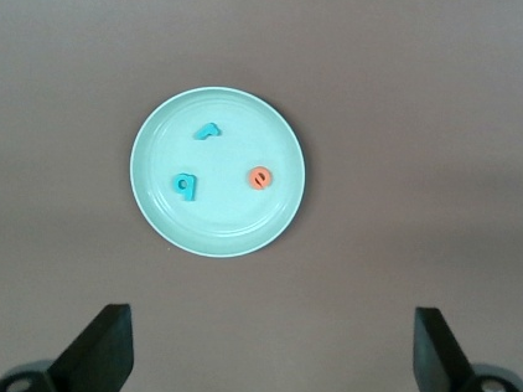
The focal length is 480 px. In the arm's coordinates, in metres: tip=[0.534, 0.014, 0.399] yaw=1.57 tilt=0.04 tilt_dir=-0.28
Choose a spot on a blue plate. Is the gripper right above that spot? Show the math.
Blue plate: pixel (200, 148)
Spot straight below the gripper: (300, 139)
Gap right in the image ≈ -0.117 m
Gap up in the image ≈ -0.008 m
Image right, in the arm's axes = (cos(yaw), sin(yaw)) = (cos(1.57), sin(1.57)) = (0.001, 1.000)
Image up, in the arm's axes = (-sin(yaw), cos(yaw)) = (-1.000, 0.001)
Move = gap right * image right + gap up * image up = -0.117 * (0.001, 1.000) + (-0.008) * (-1.000, 0.001) = (0.008, -0.117) m
Goal = tip + move = (0.534, 0.014) + (0.008, -0.117) = (0.542, -0.103) m
Distance to move = sqrt(0.008^2 + (-0.117)^2) = 0.117 m
Lined up (within 0.02 m)? 0.117 >= 0.02, so no
